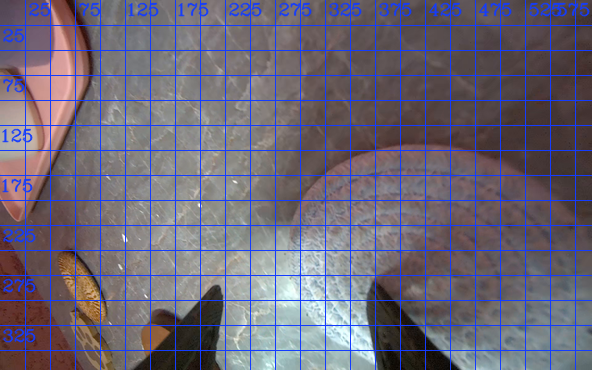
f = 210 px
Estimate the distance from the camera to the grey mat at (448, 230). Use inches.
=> About 2.9 inches.
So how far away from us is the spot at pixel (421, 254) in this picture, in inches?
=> About 3.2 inches.
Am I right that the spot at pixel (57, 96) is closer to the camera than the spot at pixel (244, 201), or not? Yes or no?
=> No.
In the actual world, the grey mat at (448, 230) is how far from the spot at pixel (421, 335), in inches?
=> About 1.3 inches.
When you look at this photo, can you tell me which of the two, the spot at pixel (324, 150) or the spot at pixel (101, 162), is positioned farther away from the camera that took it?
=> The spot at pixel (101, 162).
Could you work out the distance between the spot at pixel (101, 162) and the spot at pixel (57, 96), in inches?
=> About 2.5 inches.
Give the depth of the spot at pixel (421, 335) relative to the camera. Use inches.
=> About 2.5 inches.
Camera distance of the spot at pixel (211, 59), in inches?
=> About 4.2 inches.
